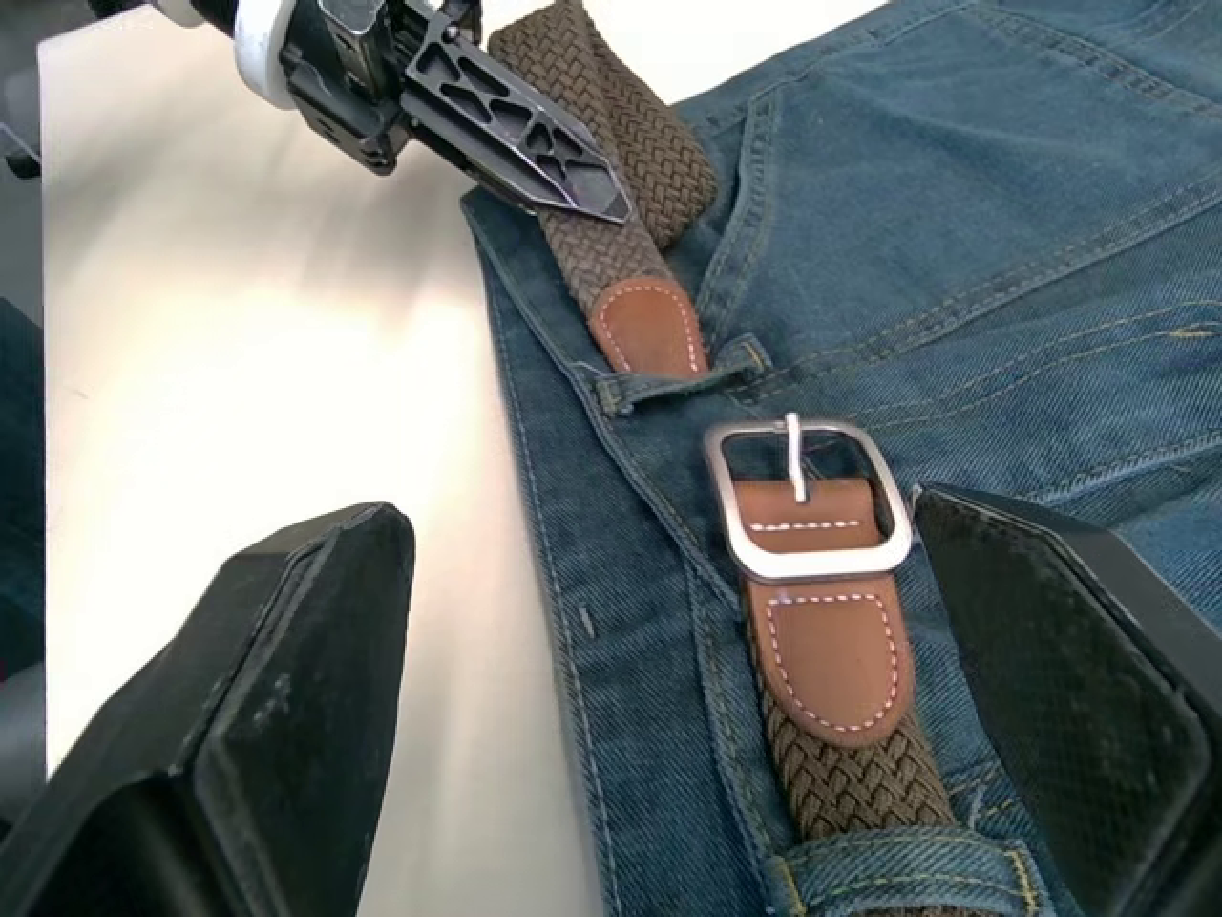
Q1. How wide is the silver buckle located at (760, 564) from the gripper's point of view (cm)?
A1. 3.8

Q2. Could you estimate how far the belt located at (812, 553) is from the camera (cm)?
A2. 15.1

Q3. Need depth of the silver buckle located at (760, 564) from the camera. Measure in cm.
A3. 15.0

